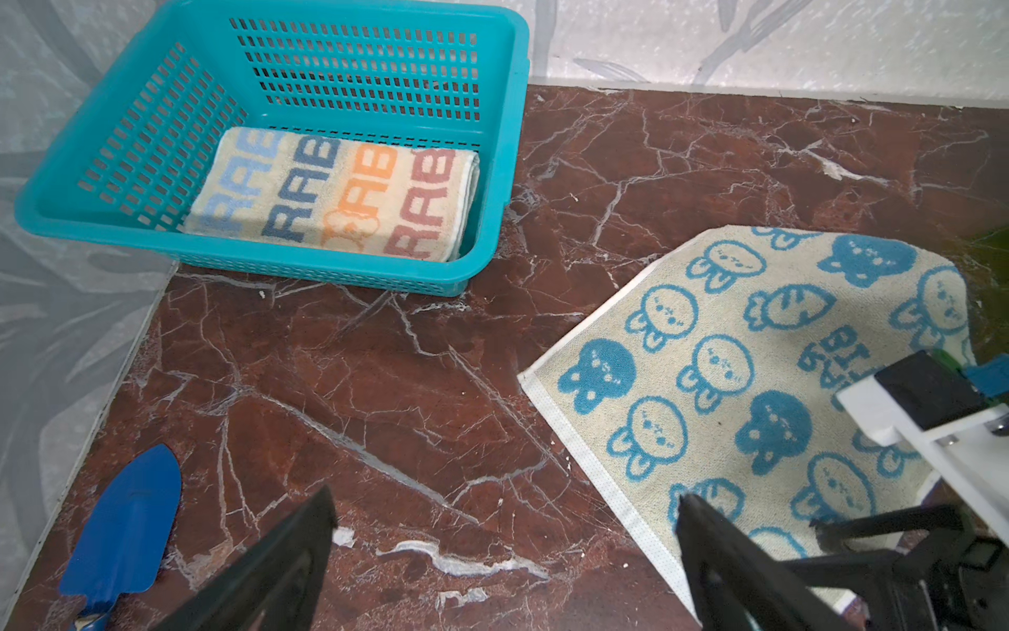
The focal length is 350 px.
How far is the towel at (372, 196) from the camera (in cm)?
34.3
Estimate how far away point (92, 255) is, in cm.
33.8
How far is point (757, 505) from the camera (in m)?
0.267
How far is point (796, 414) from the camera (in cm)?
28.9
